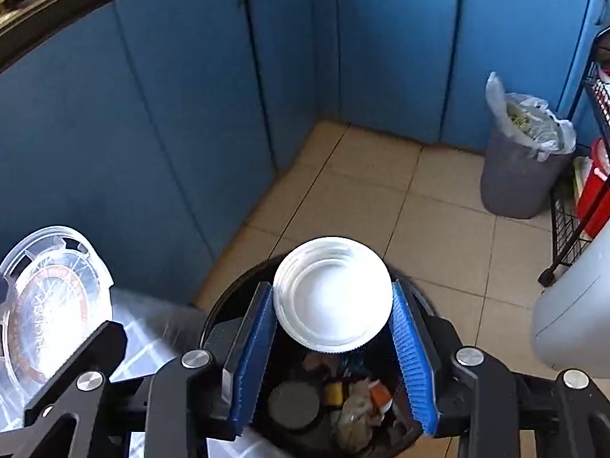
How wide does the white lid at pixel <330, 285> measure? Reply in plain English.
Approximately 1.6 inches.
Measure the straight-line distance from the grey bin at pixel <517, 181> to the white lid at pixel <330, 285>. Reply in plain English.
It's about 38.6 inches.
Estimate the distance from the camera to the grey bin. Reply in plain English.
That's 37.2 inches.
